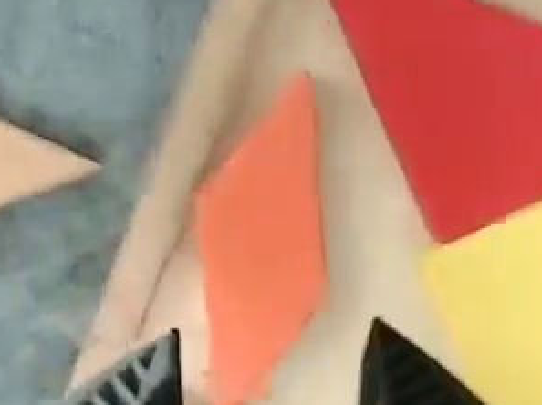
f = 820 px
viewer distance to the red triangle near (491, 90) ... 7.0 inches
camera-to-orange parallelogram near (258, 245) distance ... 6.8 inches
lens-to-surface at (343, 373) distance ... 7.1 inches
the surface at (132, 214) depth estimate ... 7.0 inches
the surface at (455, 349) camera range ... 7.1 inches
